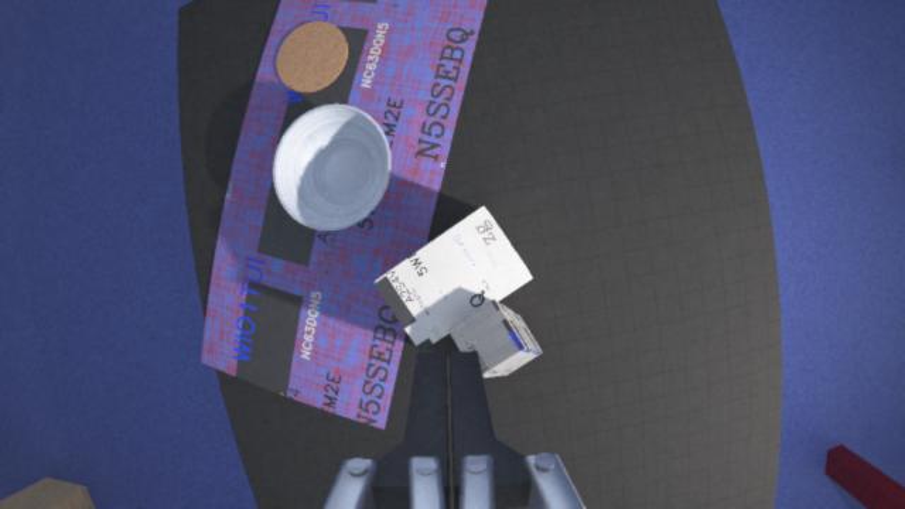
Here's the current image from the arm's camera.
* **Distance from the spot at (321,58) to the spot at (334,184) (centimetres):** 15.9
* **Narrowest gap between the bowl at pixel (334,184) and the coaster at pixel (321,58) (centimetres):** 6.5
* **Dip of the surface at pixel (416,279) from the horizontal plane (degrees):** 0
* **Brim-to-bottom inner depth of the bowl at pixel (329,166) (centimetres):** 5.5
